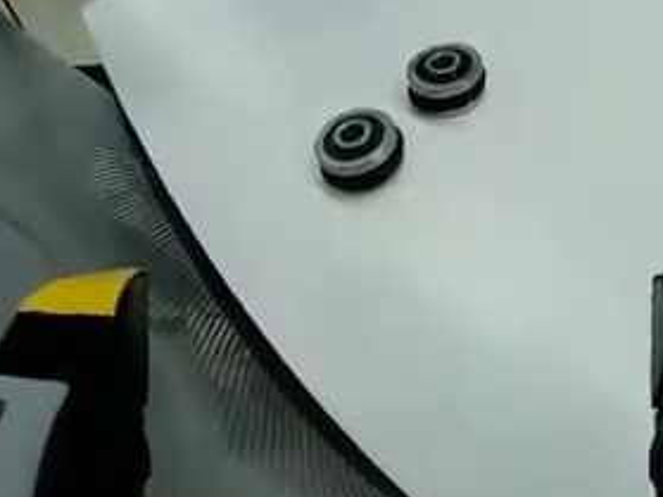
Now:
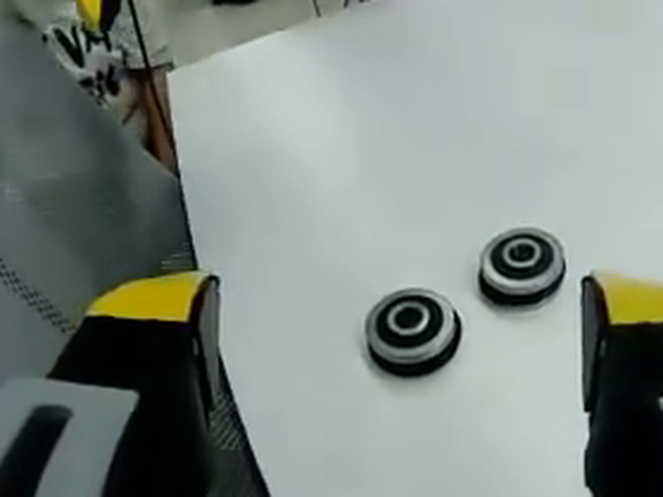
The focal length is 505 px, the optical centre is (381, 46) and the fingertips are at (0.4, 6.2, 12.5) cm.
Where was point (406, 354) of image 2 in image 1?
[354, 165]
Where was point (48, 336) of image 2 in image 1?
[19, 245]
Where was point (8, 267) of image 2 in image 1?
out of view
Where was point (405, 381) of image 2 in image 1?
[357, 195]
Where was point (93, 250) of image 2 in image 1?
[45, 164]
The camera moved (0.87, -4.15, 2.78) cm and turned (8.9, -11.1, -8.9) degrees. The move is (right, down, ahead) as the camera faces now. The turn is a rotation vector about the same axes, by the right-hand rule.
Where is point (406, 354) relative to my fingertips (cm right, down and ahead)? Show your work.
Match in image 1: (354, 165)
Lens distortion: too large to triangulate
Depth by eye: about 19.1 cm
Right of the camera: about 1.1 cm
Down from the camera: about 13.4 cm
From the fingertips = (right, down, depth) - fingertips = (1.1, 13.4, 19.1) - (0.4, 6.2, 12.5) = (0.7, 7.2, 6.6) cm
Would the fingertips close on that exact spot? no
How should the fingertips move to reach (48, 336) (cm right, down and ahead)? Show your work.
Match in image 1: (19, 245)
Lens distortion: too large to triangulate
Depth by eye: about 16.5 cm
Right of the camera: about -15.2 cm
Down from the camera: about 13.3 cm
From the fingertips = (right, down, depth) - fingertips = (-15.2, 13.3, 16.5) - (0.4, 6.2, 12.5) = (-15.6, 7.1, 4.0) cm
Would the fingertips close on that exact spot? no
